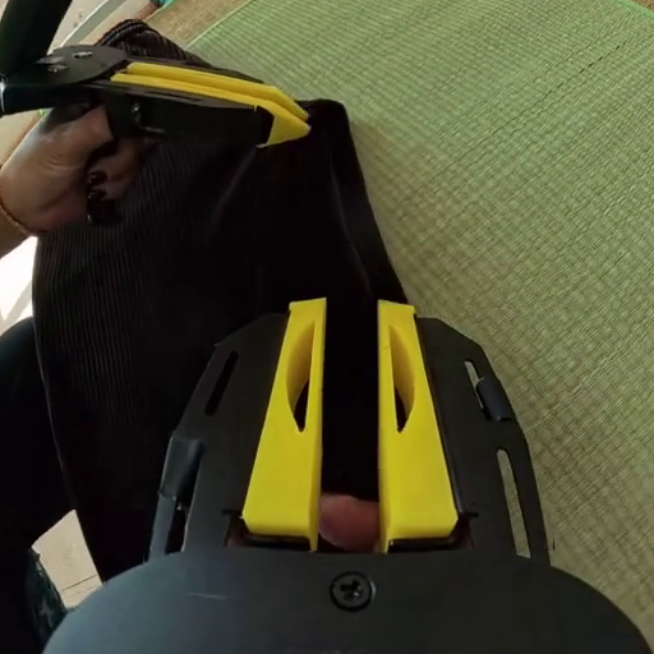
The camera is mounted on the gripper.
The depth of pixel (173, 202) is 26 centimeters.
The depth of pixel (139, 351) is 25 centimeters.
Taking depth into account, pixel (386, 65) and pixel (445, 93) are 7 centimeters apart.
